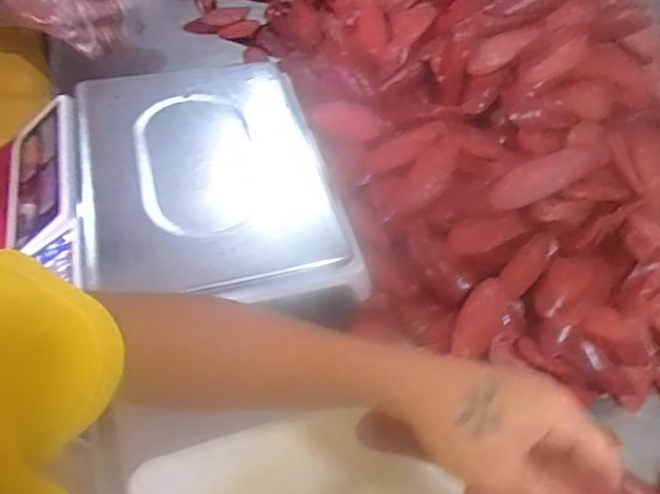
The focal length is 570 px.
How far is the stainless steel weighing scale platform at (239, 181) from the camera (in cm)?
57.2
